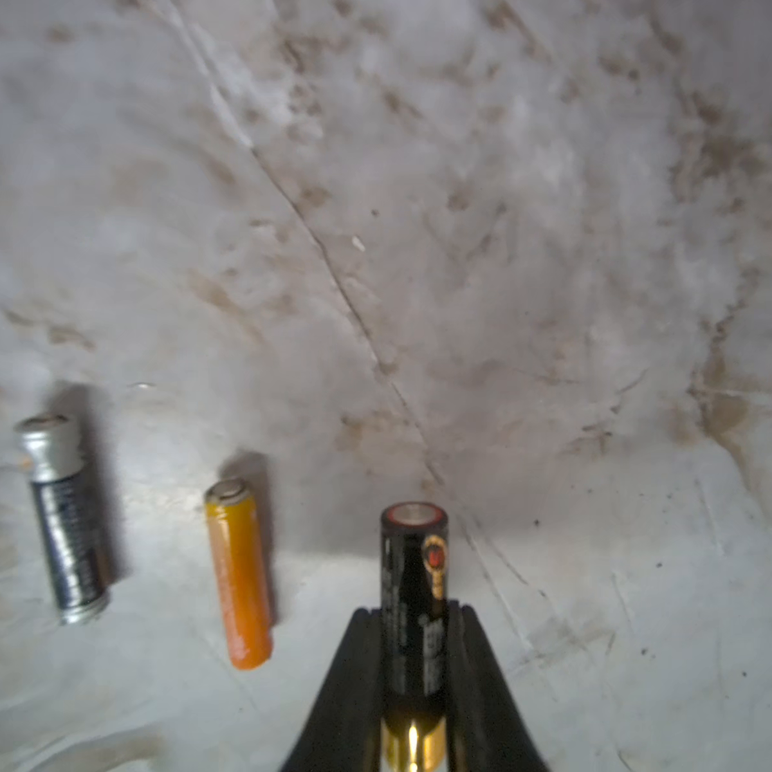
> How distant is the black-and-gold battery at (413,556) from the orange-and-silver battery at (229,500)? Tell me briefly.
~4.2 centimetres
> How long is the orange-and-silver battery at (229,500), measured along its longest visible side? Tell me briefly.
About 4.4 centimetres.
> How far from the camera would you say the black-and-gold battery at (413,556) is? Tell me briefly.
Estimated at 8.1 centimetres.
